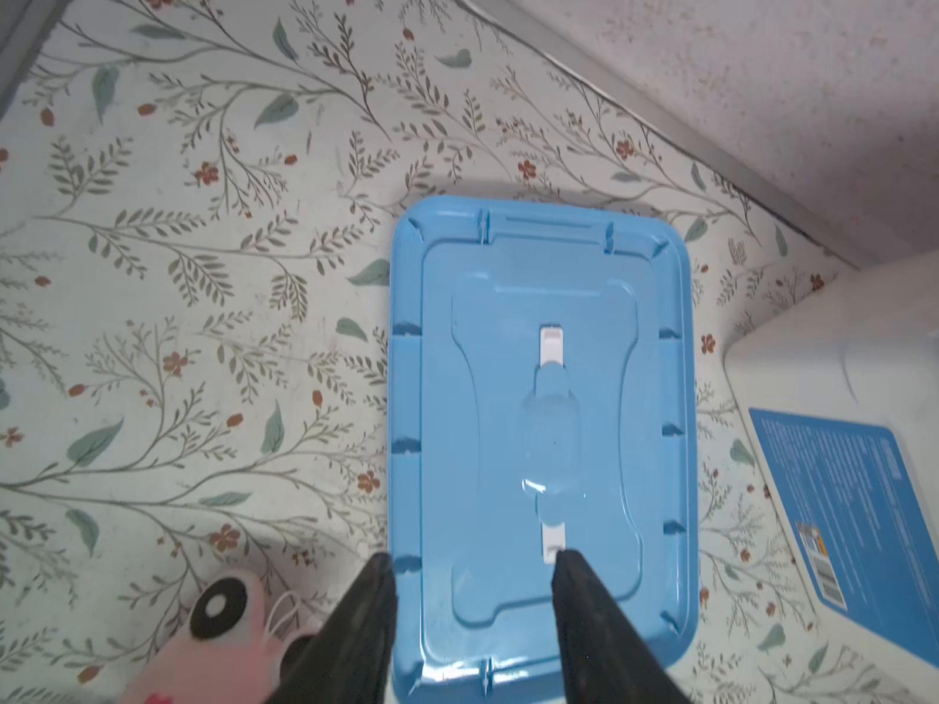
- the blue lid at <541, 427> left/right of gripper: right
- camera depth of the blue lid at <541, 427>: 11.7 in
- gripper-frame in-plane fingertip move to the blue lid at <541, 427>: 2.0 in to the right, then 3.8 in down
